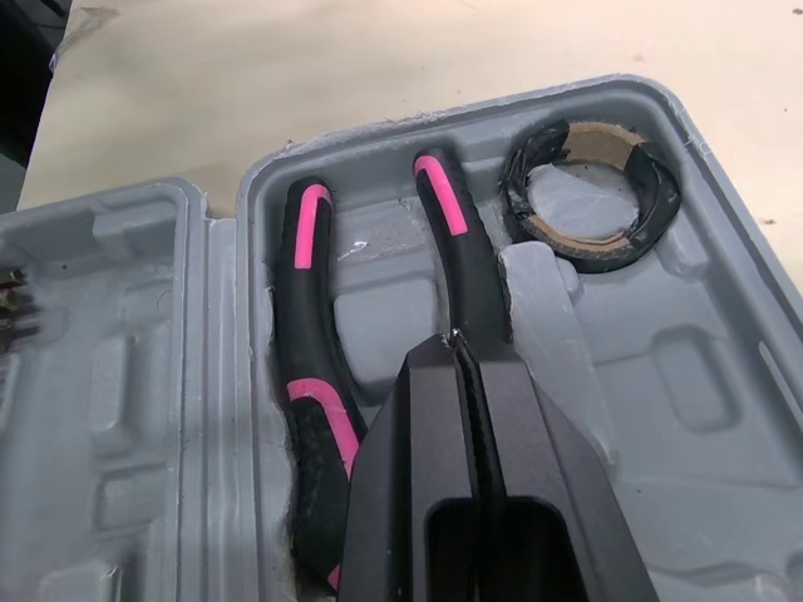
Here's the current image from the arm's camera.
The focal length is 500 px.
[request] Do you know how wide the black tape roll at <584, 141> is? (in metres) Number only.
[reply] 0.047
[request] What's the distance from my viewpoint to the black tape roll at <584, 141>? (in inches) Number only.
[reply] 5.6
